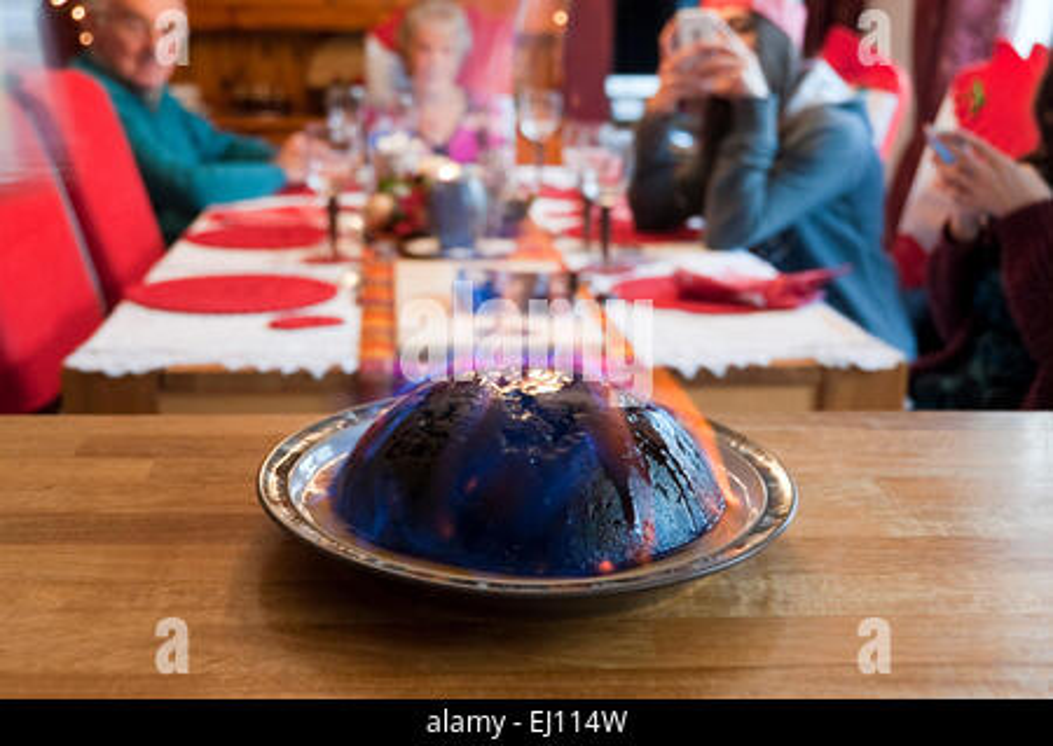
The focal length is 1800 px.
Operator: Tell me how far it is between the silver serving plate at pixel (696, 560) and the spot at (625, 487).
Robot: 0.06 m
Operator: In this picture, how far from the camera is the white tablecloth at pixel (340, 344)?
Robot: 1.87 m
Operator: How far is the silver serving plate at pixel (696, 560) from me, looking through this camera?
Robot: 1.14 m
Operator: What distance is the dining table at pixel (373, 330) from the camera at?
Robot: 1.93 m
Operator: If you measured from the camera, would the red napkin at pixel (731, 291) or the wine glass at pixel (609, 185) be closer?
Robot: the red napkin
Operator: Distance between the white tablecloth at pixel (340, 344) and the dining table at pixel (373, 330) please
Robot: 0.07 m
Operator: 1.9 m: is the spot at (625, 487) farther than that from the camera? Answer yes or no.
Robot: no
